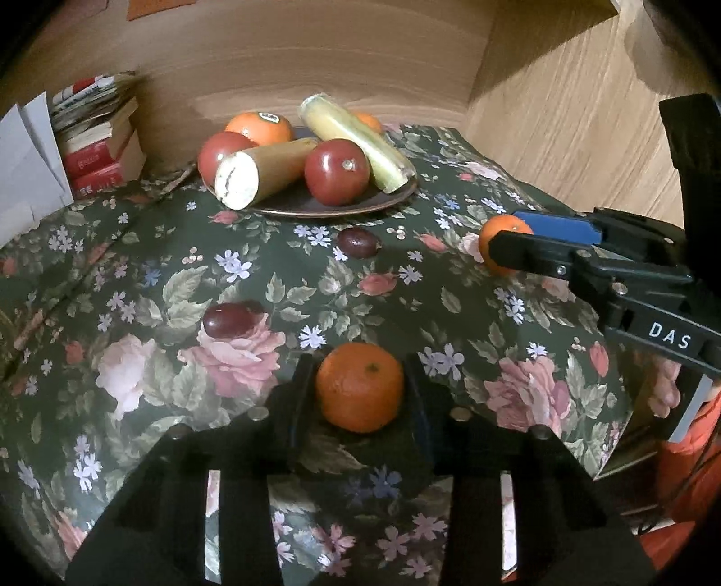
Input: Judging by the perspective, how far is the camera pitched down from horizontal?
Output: 49 degrees.
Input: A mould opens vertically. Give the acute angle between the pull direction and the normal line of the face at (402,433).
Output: 0 degrees.
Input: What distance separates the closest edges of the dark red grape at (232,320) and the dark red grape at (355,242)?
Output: 7 cm.
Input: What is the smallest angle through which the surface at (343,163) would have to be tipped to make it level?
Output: 50 degrees.
